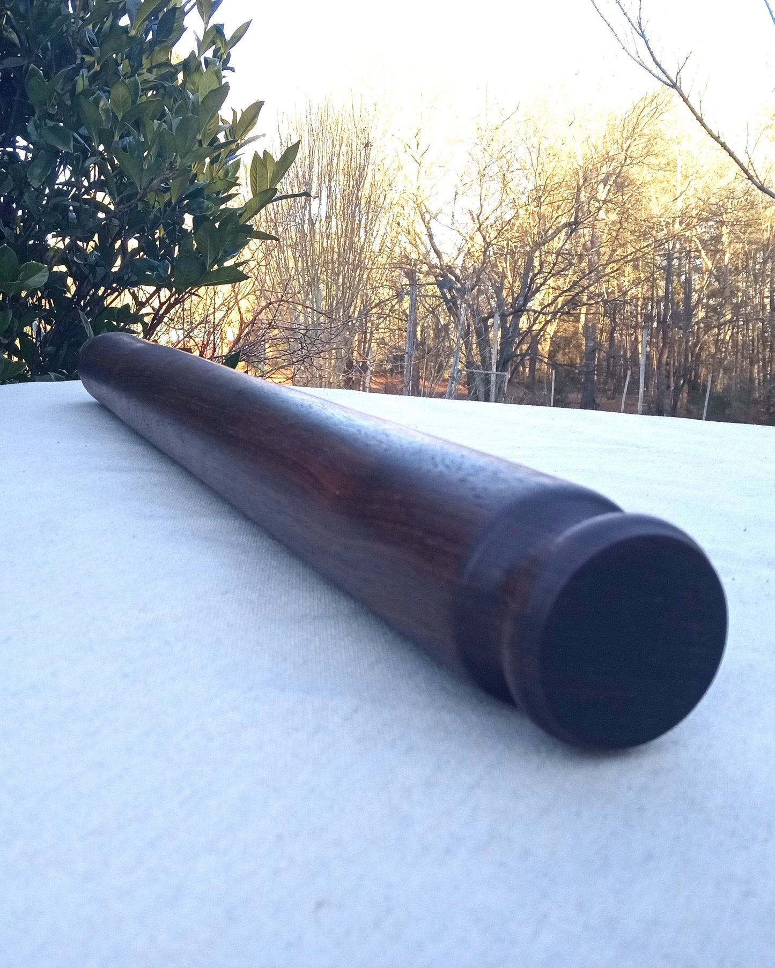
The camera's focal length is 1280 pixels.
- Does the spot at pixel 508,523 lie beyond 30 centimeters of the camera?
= yep
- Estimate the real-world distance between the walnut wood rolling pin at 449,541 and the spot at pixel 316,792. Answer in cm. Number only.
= 8.6
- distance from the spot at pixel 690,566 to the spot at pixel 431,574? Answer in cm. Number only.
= 8.0
